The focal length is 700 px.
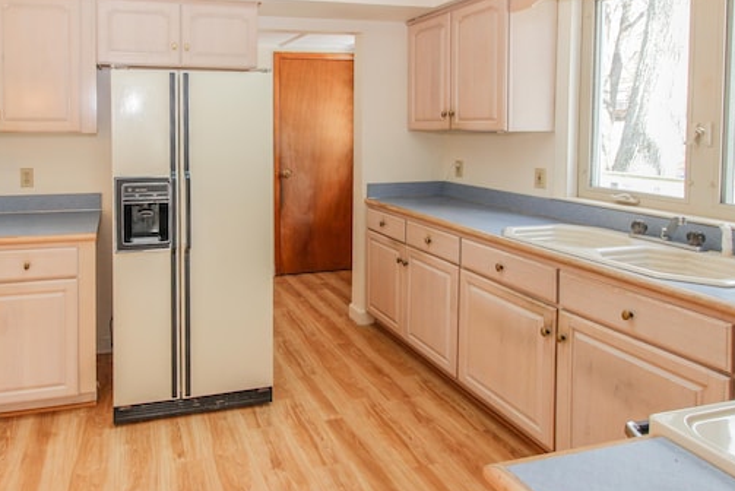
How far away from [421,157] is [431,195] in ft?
0.86

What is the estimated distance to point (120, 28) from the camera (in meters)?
3.55

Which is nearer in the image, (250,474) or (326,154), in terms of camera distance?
(250,474)

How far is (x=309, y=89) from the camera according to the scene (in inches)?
248

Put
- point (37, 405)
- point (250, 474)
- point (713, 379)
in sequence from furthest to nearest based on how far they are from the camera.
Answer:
point (37, 405) > point (250, 474) > point (713, 379)

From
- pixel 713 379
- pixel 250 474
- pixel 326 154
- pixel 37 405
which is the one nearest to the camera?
pixel 713 379

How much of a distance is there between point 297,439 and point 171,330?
77 cm

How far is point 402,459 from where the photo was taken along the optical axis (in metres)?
2.88

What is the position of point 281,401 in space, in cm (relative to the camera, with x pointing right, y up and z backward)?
(-43, -78, -349)

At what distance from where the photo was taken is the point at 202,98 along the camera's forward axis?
10.3ft

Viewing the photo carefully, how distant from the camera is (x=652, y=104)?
3148 mm

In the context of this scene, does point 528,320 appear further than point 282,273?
No

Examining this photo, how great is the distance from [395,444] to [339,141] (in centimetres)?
392

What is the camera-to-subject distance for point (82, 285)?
3.19 m

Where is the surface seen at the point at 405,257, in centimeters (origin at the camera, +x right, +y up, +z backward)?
(22, -7, -408)

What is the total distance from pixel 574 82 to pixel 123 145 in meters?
2.18

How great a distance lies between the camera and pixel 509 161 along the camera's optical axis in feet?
13.3

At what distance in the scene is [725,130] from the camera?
2.74 meters

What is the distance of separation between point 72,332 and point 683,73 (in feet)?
9.46

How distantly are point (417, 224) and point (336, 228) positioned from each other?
9.05 ft

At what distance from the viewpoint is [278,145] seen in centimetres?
631

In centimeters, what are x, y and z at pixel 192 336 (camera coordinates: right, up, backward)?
(-82, -43, -326)
